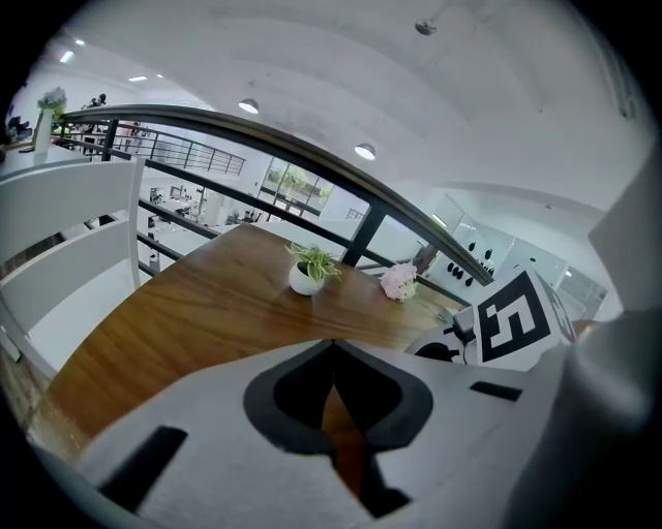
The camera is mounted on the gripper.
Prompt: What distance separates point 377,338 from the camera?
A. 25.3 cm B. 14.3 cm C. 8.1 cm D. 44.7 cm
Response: A

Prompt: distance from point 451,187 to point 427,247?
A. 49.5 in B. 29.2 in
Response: A

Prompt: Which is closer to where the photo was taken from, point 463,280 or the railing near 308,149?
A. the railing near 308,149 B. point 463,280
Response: A

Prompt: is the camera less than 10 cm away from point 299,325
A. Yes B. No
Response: B

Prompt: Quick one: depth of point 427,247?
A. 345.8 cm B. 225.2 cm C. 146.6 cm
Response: B

